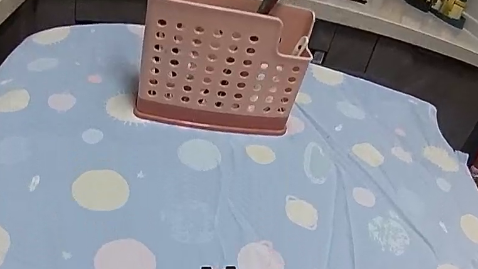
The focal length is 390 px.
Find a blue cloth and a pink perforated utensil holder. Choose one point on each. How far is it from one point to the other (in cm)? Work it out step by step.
Blue cloth: pixel (62, 220), depth ≈ 31.0 cm
Pink perforated utensil holder: pixel (219, 65), depth ≈ 39.4 cm
Gap in the image plane ≈ 20.5 cm
Depth gap = 39.4 - 31.0 = 8.4 cm
Total distance = sqrt(gap in the image plane^2 + depth gap^2) = sqrt(20.5^2 + 8.4^2) = 22.2 cm
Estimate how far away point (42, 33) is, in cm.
54.6
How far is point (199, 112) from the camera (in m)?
0.434
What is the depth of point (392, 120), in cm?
56.6
